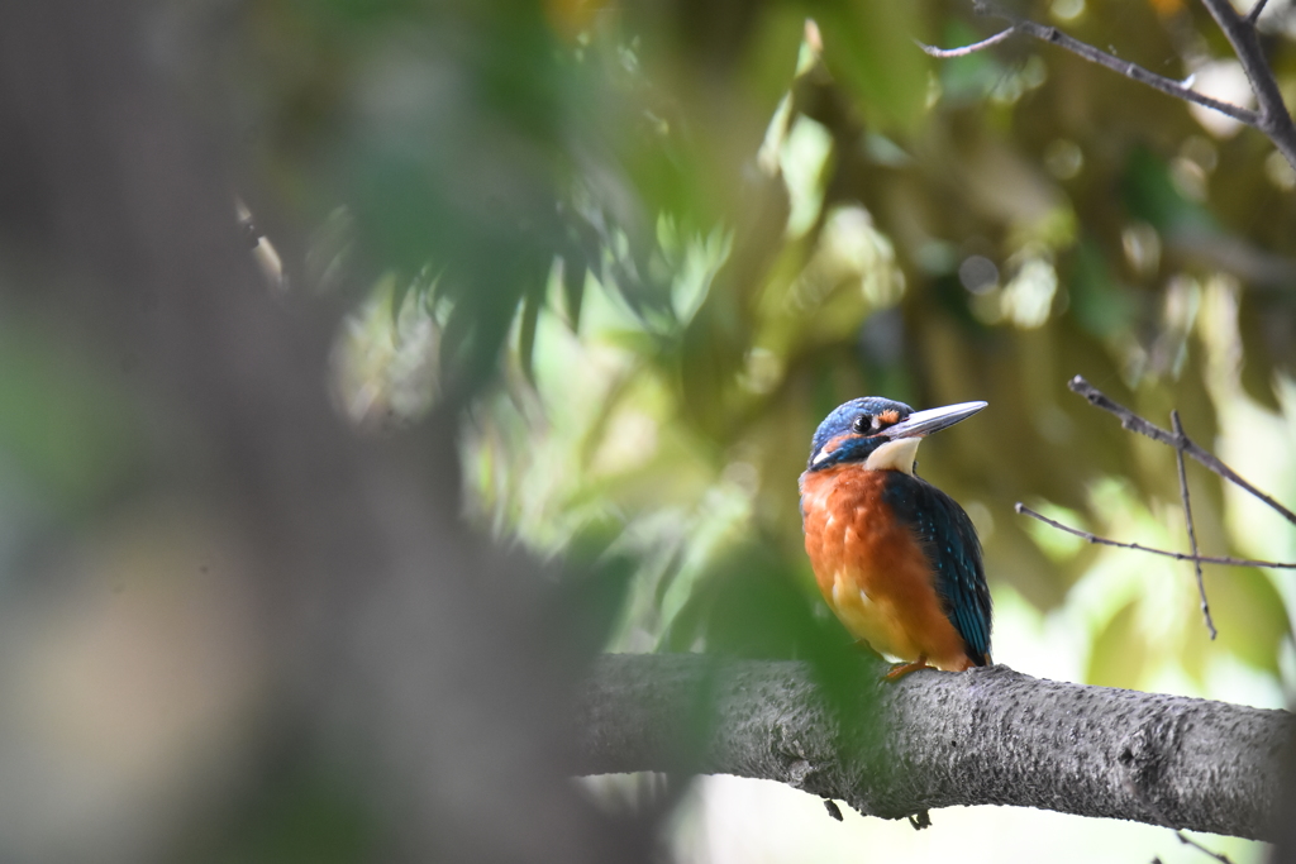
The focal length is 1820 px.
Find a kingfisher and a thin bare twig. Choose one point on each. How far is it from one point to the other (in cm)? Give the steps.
Kingfisher: at (894, 539), depth ~ 72.5 cm
Thin bare twig: at (1189, 523), depth ~ 59.0 cm
Gap across the image ~ 7.9 cm
Depth gap = 72.5 - 59.0 = 13.5 cm
Total distance = sqrt(gap across the image**2 + depth gap**2) = sqrt(7.9**2 + 13.5**2) = 15.6 cm
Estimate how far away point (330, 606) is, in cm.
36.0
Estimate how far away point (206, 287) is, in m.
0.36
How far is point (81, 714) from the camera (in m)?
0.35
